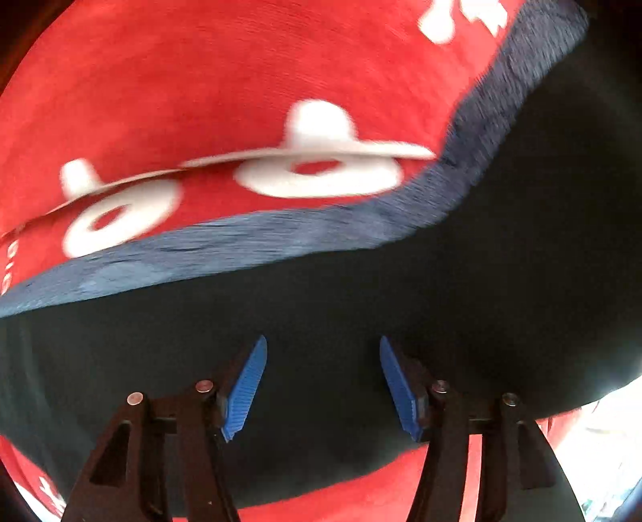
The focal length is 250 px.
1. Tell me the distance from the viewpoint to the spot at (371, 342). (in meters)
Looks like 0.16 meters.
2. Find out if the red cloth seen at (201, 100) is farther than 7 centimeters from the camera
yes
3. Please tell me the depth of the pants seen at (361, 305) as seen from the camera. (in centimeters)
Its depth is about 17 centimeters.
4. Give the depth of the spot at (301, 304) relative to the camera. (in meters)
Somewhere near 0.17 meters.
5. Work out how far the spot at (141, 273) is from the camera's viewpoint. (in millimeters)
That's 145 millimeters.
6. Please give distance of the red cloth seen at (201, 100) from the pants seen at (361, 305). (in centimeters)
The distance is about 20 centimeters.
